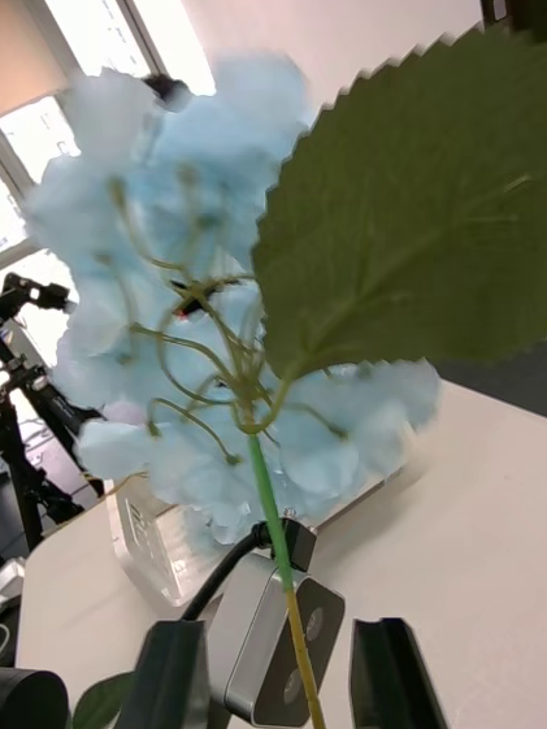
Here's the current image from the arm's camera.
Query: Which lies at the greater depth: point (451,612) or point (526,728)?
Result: Point (451,612)
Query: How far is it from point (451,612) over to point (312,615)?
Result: 381 millimetres
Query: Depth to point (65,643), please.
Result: 653 millimetres
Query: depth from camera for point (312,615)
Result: 153 millimetres
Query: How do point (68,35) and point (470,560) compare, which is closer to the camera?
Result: Point (470,560)
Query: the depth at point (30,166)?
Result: 3993 millimetres
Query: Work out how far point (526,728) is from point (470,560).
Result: 159 millimetres
